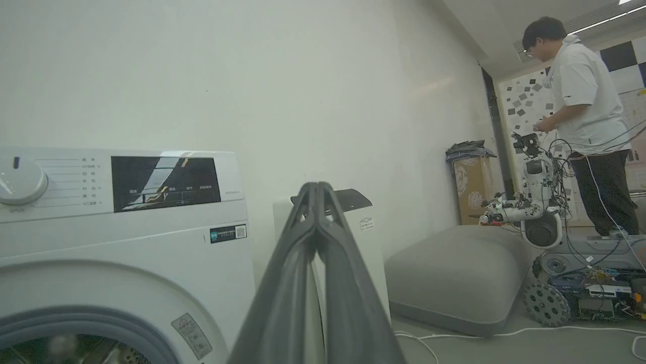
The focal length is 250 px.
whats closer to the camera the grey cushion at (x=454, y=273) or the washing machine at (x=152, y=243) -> The washing machine, I think.
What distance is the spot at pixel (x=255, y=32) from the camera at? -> The camera is 1108 millimetres from the spot at pixel (x=255, y=32).
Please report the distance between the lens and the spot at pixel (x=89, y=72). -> Its depth is about 700 millimetres.
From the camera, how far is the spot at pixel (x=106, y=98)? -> 719 millimetres from the camera.
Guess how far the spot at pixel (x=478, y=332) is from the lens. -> 961 millimetres, roughly.
